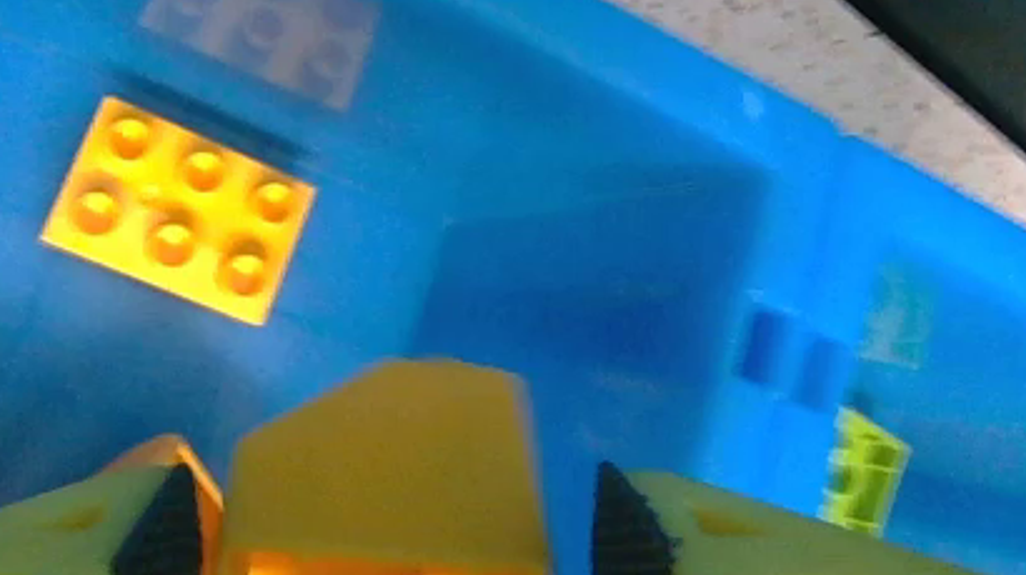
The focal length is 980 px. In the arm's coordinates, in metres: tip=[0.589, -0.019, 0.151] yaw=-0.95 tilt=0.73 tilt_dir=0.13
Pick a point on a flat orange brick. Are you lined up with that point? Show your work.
Flat orange brick: at (178, 208)
Where the gripper would land if lowered vertically: (396, 518)
Error right in the image ≈ -0.003 m
Error up in the image ≈ 0.040 m
Image right, in the arm's axes = (cos(yaw), sin(yaw)) = (cos(-0.95), sin(-0.95)) = (0.582, -0.813)
Image up, in the arm's axes = (-sin(yaw), cos(yaw)) = (0.813, 0.582)
Move = error right * image right + error up * image up = -0.003 * (0.582, -0.813) + 0.040 * (0.813, 0.582) = (0.031, 0.026) m
Target = tip + move = (0.589, -0.019) + (0.031, 0.026) = (0.620, 0.007) m
Distance to move = sqrt(0.031^2 + 0.026^2) = 0.040 m
Lined up (within 0.02 m)? 0.040 >= 0.02, so no
